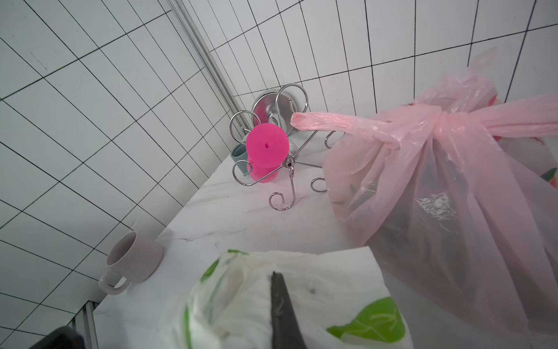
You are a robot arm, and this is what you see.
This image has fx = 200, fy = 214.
After flipping this image so top swaps with bottom, is the mauve mug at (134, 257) on the right or left?
Left
Which of the mauve mug or the pink disc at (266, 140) would a right-to-left scan of the image pass over second?
The mauve mug
